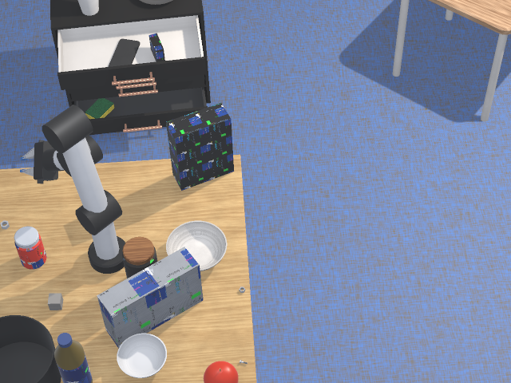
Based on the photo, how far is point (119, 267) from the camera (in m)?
2.563

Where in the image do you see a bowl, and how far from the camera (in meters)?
(199, 242), 2.617 meters

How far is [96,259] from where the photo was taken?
2555 millimetres

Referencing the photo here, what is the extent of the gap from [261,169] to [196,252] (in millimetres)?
1145

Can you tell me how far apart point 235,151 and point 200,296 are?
132.7 centimetres

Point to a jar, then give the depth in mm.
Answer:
(29,247), 2510 mm

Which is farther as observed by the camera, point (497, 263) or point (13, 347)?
point (497, 263)

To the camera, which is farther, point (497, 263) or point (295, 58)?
point (295, 58)

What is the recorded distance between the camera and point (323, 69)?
4.002 m

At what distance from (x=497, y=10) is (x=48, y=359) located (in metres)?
1.952

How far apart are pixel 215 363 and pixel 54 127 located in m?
0.628

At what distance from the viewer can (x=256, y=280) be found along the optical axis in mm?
3426

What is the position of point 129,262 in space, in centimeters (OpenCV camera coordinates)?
(-29.0, 16.3, 243.0)

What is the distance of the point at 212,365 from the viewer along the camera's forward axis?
92.00 inches

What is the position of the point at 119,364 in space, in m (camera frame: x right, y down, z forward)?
(-0.308, 0.391, 2.384)

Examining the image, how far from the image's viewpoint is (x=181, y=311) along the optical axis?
2493 mm

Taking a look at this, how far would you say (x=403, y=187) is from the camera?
3648 millimetres

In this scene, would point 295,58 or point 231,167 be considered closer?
point 231,167

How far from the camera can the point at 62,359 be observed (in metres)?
2.256
